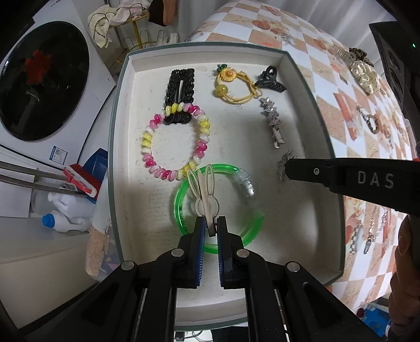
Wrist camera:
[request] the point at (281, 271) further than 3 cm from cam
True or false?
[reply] True.
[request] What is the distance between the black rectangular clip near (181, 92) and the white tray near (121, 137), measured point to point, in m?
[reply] 0.077 m.
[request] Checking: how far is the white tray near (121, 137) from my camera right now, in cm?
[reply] 13.2 cm.
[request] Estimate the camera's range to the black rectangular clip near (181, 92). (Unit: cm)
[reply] 15.2 cm.
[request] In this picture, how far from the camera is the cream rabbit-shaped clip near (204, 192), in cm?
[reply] 13.4 cm.
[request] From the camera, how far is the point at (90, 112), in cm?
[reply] 63.4 cm.
